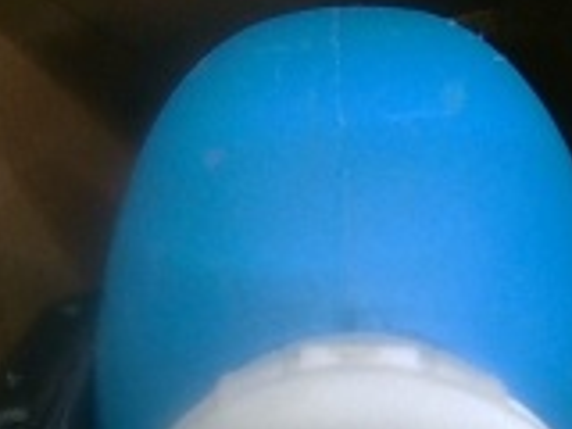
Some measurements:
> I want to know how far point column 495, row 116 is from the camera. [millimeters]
81 mm
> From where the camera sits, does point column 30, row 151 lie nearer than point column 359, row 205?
No
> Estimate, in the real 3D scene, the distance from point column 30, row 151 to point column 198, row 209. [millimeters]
53 mm
